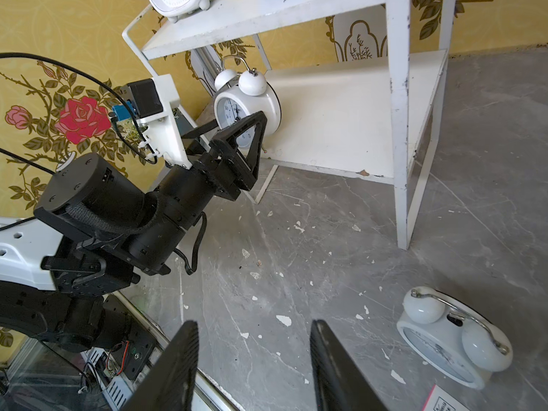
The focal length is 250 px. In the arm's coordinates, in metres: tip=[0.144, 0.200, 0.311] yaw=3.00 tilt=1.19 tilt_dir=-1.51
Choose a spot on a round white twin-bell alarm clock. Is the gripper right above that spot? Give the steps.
Round white twin-bell alarm clock: pixel (453, 338)
Going straight down, the gripper lands at: (358, 384)
Offset right in the picture ≈ 0.102 m
Offset up in the picture ≈ 0.027 m
Picture right, in the arm's axes = (cos(yaw), sin(yaw)) = (cos(3.00), sin(3.00)) = (-0.990, 0.141)
Picture up, in the arm's axes = (-sin(yaw), cos(yaw)) = (-0.141, -0.990)
Move = offset right × picture right + offset up × picture up = 0.102 × (-0.990, 0.141) + 0.027 × (-0.141, -0.990) = (-0.105, -0.012) m
New position = tip + move = (0.144, 0.200) + (-0.105, -0.012) = (0.039, 0.188) m
Distance to move = √((-0.105)² + (-0.012)²) = 0.106 m
Lined up (within 0.02 m)? 0.106 ≥ 0.02, so no
